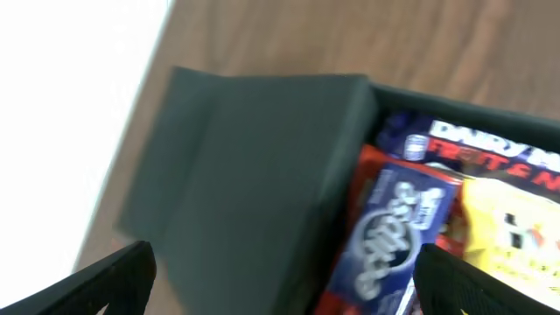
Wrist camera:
Looking down from my wrist, is the red-and-blue Eclipse packet seen at (x=390, y=229) off to my left? Answer yes or no.
no
Looking down from my wrist, is the lid seen at (x=241, y=166) off to my left? Answer yes or no.
yes
Let me know the depth of the lid seen at (x=241, y=166). [metres]
0.224 metres
